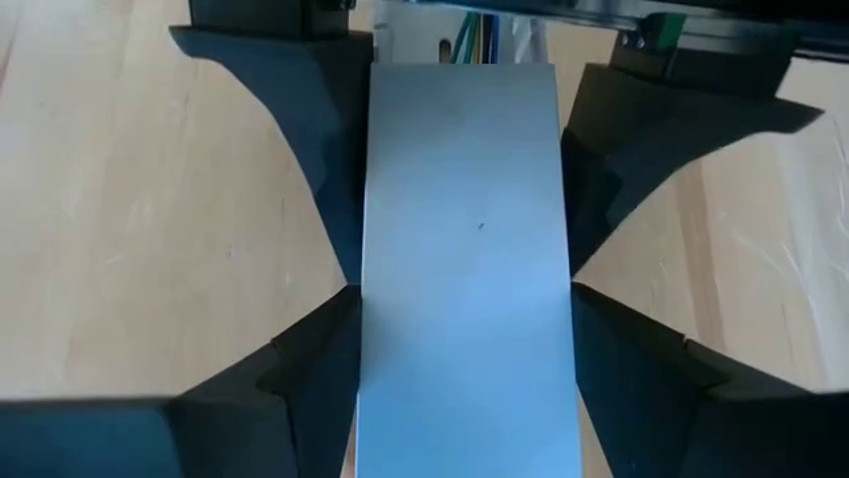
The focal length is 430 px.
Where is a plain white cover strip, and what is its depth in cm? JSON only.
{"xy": [467, 416], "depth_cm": 9.1}
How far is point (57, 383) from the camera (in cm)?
14.2
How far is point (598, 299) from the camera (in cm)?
9.6
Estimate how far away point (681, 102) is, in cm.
8.0
